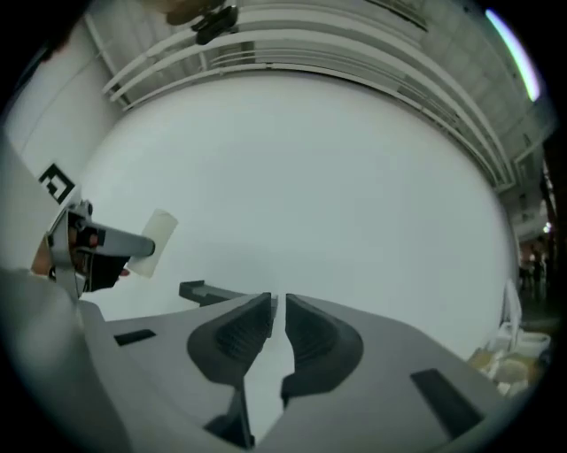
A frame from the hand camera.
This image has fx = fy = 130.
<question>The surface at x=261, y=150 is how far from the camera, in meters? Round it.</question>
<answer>0.40 meters</answer>
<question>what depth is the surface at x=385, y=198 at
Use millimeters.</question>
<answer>360 millimeters</answer>
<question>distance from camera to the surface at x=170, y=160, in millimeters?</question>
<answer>389 millimeters</answer>
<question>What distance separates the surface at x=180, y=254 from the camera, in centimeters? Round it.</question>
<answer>29 centimeters</answer>
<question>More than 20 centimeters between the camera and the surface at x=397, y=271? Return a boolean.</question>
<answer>true</answer>
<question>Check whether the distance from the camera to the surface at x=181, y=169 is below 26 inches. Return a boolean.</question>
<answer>true</answer>
